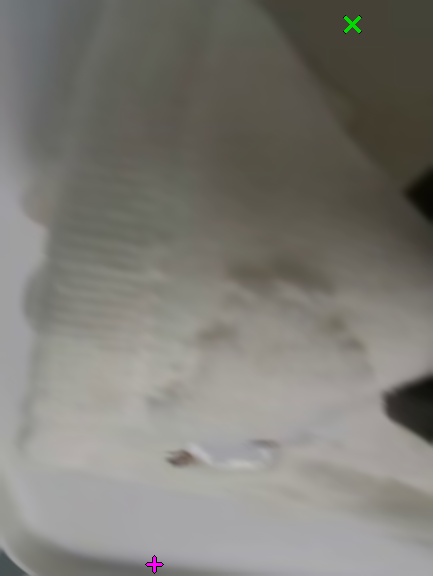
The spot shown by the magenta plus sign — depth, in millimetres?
292 mm.
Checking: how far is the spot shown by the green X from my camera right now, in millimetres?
162 mm.
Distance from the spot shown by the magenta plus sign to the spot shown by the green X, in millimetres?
207 mm.
